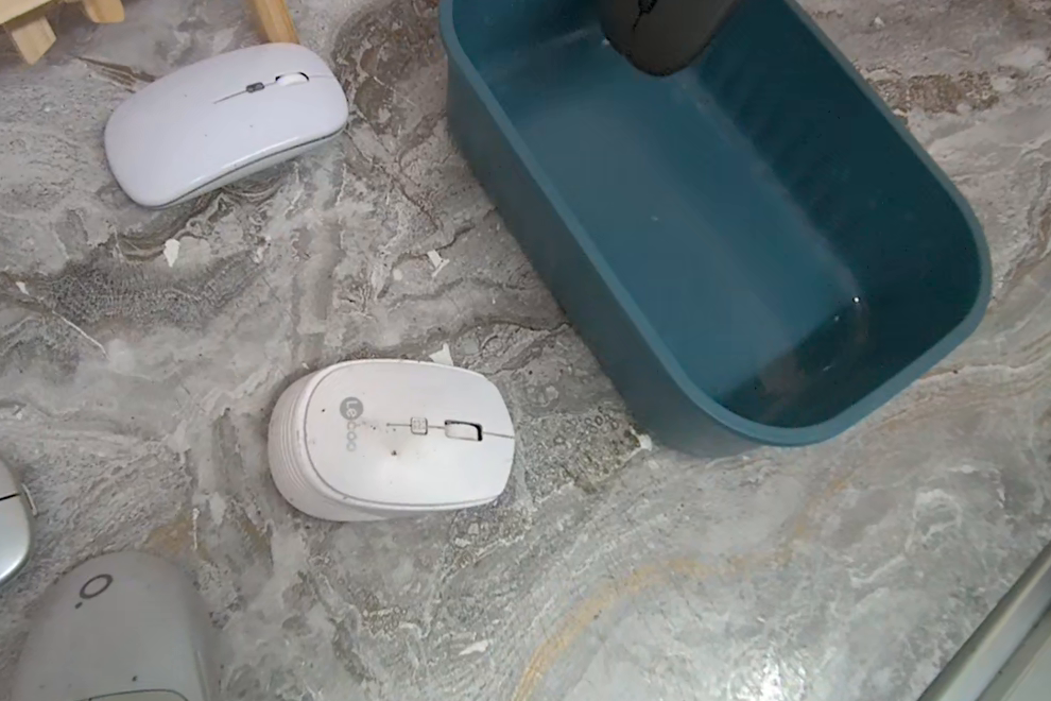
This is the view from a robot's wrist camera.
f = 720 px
**From the camera's view, can you rule out the pale grey oval mouse seen at (x=109, y=679) being to the right of the grey logo?**
Yes.

**If this photo were flipped top-to-bottom, would the grey logo appear to the right or left of the pale grey oval mouse seen at (x=109, y=679)?**
Right.

**Counting pixel rows from the top of the image, which of the grey logo or the pale grey oval mouse seen at (x=109, y=679) has the higher row index?**
The pale grey oval mouse.

**If you swept your eyes up from the bottom edge of the picture, which of the grey logo or the pale grey oval mouse seen at (x=109, y=679) would you come to first?**
The pale grey oval mouse.

